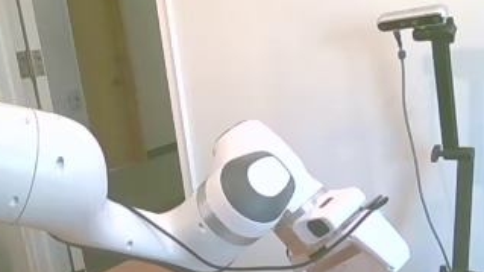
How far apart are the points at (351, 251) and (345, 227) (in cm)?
4.4
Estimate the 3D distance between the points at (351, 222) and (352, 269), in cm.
7.2
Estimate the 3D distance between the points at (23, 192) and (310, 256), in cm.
37.9
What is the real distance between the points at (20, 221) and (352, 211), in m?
0.36
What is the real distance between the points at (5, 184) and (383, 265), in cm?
41.0
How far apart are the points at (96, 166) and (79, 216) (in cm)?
5.1
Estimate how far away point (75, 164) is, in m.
0.53
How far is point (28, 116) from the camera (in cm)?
52.3
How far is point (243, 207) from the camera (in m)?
0.65
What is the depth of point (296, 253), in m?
0.74
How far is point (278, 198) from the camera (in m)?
0.66
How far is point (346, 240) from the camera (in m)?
0.69
